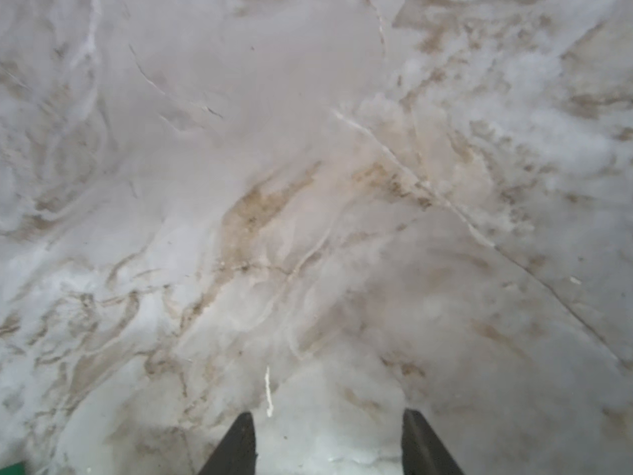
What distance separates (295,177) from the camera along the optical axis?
0.510 ft

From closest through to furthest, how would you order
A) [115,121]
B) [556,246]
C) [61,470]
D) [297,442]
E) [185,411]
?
[556,246] → [297,442] → [185,411] → [61,470] → [115,121]

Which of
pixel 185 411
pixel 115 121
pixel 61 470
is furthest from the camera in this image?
pixel 115 121

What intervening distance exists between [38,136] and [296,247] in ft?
0.732

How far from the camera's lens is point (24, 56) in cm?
27.5

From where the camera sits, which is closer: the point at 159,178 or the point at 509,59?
the point at 509,59

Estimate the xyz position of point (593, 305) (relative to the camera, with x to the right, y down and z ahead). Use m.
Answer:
(0.088, 0.020, 0.103)

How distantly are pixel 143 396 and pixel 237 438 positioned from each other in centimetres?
11.1

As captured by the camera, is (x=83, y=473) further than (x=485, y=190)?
Yes

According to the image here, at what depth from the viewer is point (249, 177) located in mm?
166

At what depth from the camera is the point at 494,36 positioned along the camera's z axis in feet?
0.428

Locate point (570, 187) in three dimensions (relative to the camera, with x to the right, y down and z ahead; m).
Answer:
(0.087, -0.016, 0.111)

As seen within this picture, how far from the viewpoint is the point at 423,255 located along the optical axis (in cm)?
12.7

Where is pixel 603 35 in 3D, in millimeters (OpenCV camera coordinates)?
(102, -67, 115)

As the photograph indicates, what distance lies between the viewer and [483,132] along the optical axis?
0.412 ft

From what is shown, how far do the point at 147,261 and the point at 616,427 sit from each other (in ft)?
0.667

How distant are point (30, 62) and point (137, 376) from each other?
0.822ft

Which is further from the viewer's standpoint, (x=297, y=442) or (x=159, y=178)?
(x=159, y=178)

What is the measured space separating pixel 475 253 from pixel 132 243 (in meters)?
0.174

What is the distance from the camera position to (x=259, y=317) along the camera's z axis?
15.0 centimetres

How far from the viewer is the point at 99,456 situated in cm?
17.3

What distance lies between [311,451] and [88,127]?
0.739 ft

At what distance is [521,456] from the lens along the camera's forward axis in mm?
104
